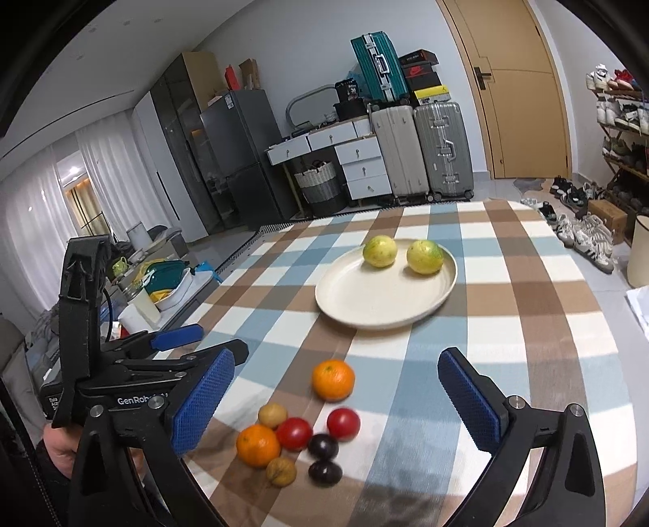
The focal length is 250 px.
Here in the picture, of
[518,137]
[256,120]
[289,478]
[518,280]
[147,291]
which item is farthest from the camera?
[256,120]

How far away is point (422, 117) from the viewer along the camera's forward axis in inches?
55.43

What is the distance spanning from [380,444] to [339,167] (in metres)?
2.185

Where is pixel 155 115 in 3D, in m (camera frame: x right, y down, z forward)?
(-2.354, -2.152, 2.045)

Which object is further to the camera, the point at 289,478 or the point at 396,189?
the point at 396,189

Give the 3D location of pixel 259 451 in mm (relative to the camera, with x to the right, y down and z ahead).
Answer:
(-68, 151, 176)

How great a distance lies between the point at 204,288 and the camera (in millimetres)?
840

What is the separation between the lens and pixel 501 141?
1.585 m

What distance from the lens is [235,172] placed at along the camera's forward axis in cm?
218.9

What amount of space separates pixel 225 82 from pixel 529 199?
3086 millimetres

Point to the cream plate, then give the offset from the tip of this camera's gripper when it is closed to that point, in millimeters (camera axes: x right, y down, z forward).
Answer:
[353, 300], offset (23, -9, 220)

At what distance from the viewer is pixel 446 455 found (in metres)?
0.150

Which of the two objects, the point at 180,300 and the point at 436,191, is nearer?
the point at 180,300

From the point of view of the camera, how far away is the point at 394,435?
182 mm

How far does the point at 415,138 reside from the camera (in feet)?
5.043

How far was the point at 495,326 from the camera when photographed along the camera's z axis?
0.235m

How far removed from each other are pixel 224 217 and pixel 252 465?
10.071 ft

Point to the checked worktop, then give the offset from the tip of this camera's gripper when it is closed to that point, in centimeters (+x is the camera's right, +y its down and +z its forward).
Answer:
(548,324), offset (23.9, 1.3, 7.3)

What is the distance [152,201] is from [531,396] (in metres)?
4.100
